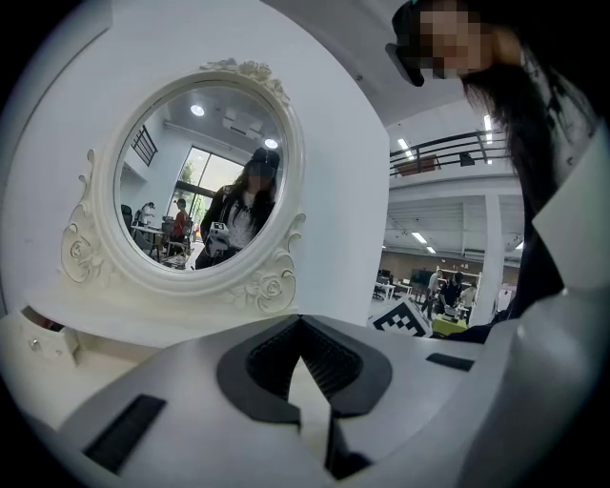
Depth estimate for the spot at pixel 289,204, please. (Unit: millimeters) 389 mm.
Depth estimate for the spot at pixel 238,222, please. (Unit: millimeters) 348 mm.
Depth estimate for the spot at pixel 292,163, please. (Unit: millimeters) 390 mm.
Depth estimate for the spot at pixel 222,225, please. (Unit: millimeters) 330 mm.
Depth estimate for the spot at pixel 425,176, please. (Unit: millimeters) 1968 mm.
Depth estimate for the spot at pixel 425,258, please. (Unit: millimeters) 4690 mm.
